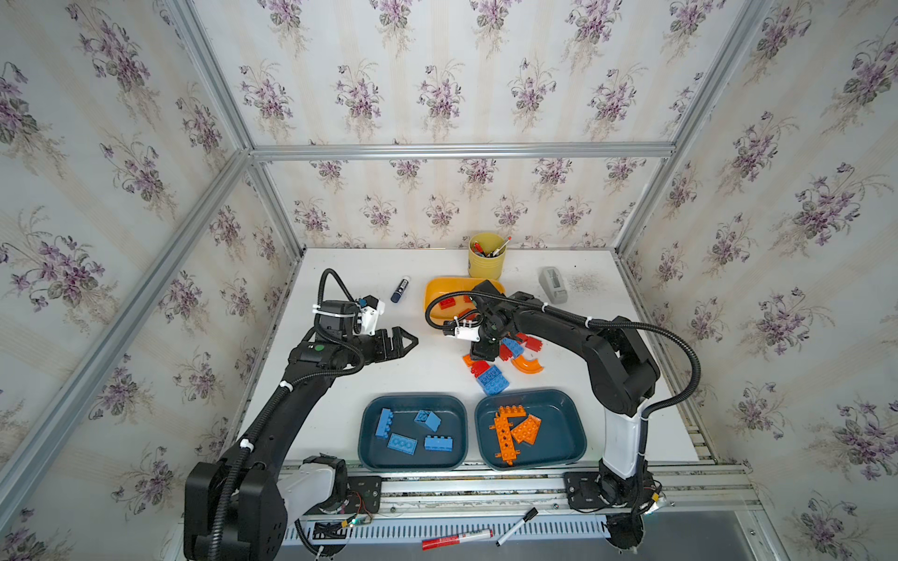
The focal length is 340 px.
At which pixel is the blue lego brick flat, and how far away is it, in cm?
(382, 428), 80.2 cm
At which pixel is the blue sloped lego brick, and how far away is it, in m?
(430, 420), 0.823 m
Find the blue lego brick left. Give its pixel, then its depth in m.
(396, 442), 0.806 m
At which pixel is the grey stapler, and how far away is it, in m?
(550, 277), 1.117 m
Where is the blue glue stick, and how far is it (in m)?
(400, 288), 1.099 m
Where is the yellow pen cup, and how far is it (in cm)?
(487, 251), 110.1 cm
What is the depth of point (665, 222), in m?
1.068
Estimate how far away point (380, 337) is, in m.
0.713
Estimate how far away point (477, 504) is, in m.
0.735
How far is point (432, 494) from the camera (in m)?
0.753
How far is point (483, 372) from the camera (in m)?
0.906
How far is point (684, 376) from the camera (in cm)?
98.3
